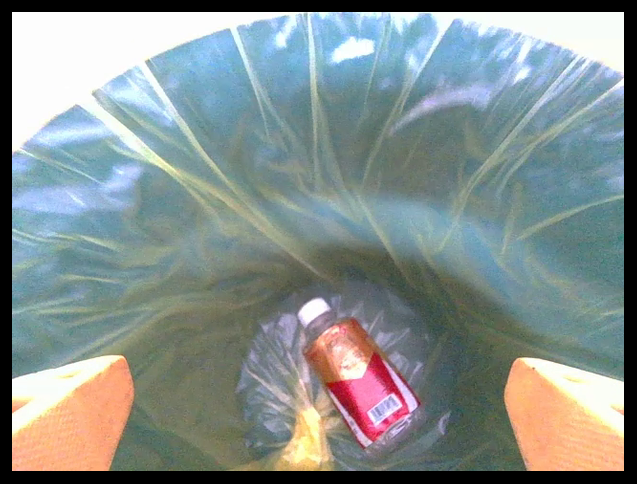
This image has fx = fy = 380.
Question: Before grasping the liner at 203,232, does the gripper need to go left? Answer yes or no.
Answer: Yes.

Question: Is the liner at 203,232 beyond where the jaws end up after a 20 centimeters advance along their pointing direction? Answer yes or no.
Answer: No.

